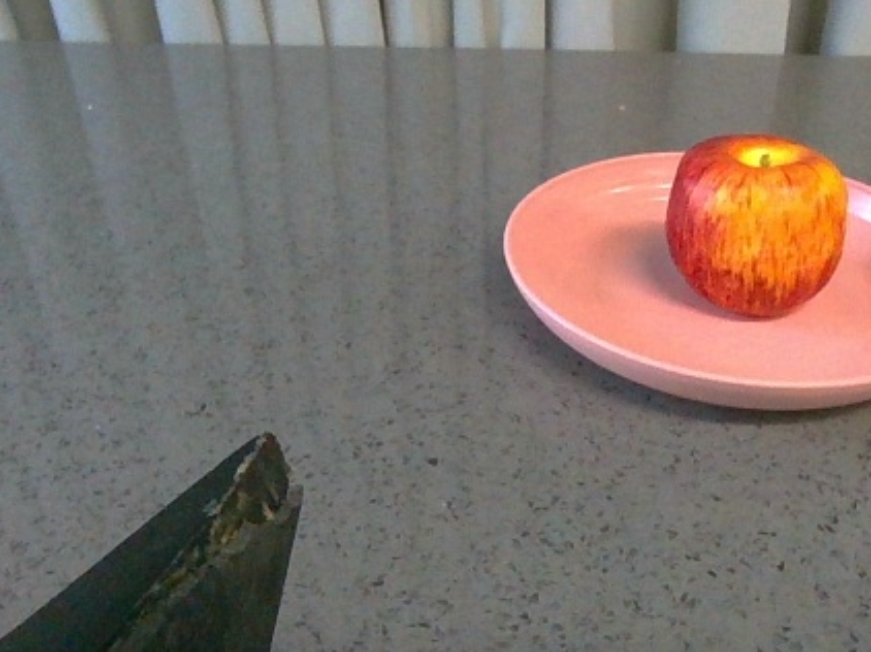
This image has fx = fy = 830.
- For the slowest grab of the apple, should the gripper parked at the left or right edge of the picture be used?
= left
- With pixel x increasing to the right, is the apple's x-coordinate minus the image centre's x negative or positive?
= positive
